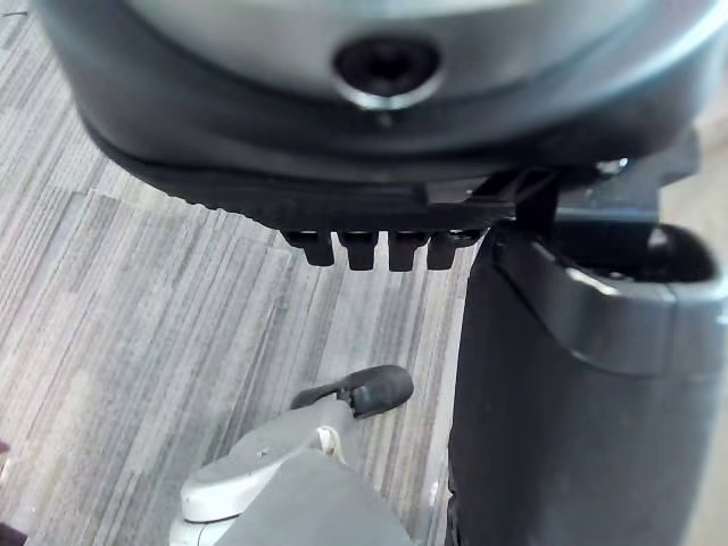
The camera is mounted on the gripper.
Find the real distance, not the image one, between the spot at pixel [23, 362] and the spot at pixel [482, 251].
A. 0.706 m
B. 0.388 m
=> A.
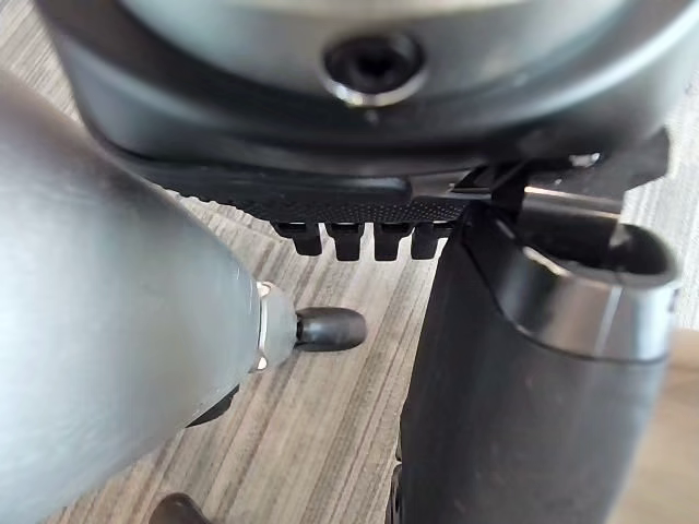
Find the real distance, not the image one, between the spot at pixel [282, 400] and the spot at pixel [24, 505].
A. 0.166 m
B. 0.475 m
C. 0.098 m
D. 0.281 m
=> B.
